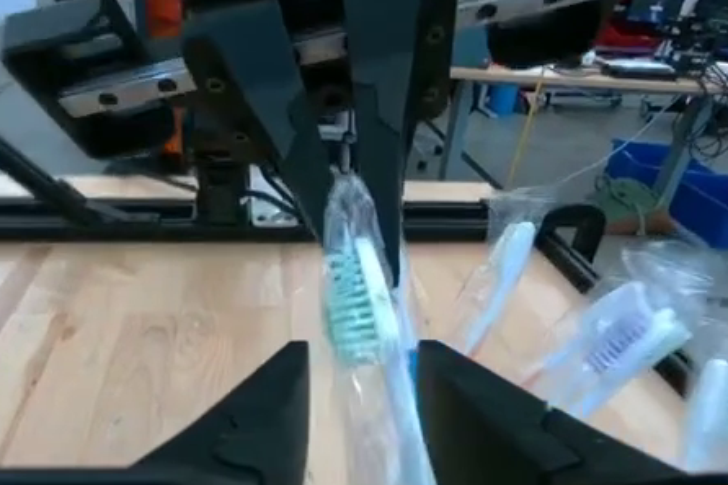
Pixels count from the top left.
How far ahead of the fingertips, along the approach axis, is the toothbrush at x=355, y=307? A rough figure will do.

18 millimeters.

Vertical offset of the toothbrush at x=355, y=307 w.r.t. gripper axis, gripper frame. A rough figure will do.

4 millimeters up.

